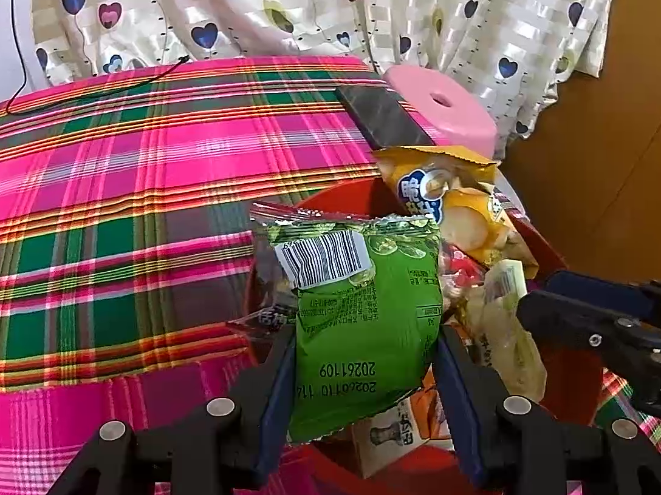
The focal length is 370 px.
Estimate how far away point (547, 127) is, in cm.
93.4
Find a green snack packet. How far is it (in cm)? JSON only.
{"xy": [364, 278], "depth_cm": 11.8}
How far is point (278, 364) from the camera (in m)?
0.096
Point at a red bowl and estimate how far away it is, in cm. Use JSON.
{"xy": [425, 480], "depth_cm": 16.6}
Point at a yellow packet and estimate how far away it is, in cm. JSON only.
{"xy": [445, 182], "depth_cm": 20.7}
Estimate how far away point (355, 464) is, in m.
0.143
